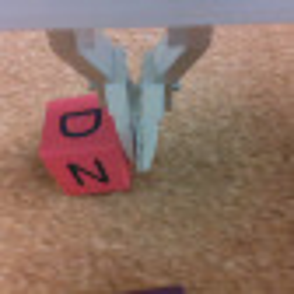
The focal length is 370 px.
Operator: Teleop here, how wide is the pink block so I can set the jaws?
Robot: 3.4 cm
